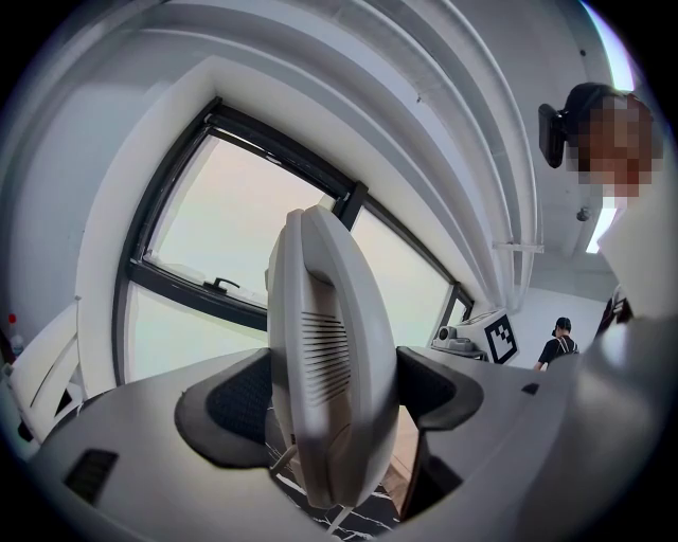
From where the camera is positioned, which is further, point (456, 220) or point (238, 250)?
point (456, 220)

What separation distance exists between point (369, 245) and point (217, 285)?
0.906m

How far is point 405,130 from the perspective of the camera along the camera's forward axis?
24.22 inches

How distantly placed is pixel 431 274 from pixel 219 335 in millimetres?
1751

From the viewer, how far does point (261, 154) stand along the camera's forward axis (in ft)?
2.017

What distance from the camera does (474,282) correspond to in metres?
1.466

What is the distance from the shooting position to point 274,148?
0.632 metres

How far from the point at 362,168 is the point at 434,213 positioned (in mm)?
494

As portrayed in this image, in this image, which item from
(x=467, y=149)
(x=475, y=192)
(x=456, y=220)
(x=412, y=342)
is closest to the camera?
(x=467, y=149)

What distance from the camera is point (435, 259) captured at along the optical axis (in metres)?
1.395

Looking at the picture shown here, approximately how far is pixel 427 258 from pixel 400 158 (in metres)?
0.965

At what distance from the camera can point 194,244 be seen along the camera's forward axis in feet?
1.956

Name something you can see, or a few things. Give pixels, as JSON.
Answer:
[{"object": "handset", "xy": [322, 371]}]

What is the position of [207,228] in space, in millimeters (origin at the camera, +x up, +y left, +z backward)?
(201, 610, -614)

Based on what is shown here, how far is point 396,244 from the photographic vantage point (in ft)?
3.837

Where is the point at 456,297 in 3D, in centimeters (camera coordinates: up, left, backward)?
(-33.4, -145.2, -167.7)

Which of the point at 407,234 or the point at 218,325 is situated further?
the point at 407,234

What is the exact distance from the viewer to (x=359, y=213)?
98.3 centimetres
